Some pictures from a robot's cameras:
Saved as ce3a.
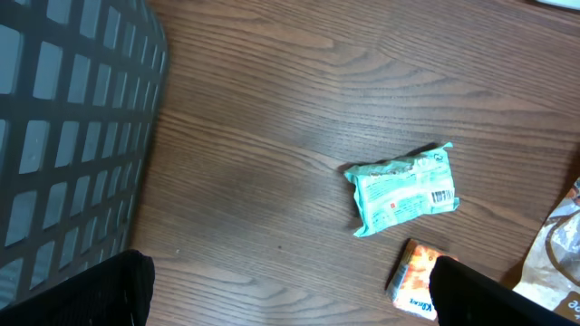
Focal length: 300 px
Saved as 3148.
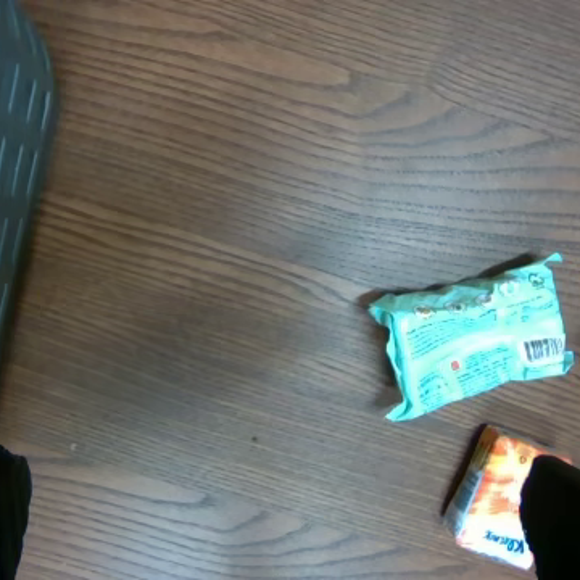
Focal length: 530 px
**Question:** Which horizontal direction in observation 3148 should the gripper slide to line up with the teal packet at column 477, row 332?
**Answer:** right

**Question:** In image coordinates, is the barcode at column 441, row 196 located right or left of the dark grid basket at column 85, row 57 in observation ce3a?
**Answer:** right

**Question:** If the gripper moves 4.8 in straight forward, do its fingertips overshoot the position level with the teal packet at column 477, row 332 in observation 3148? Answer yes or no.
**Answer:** no

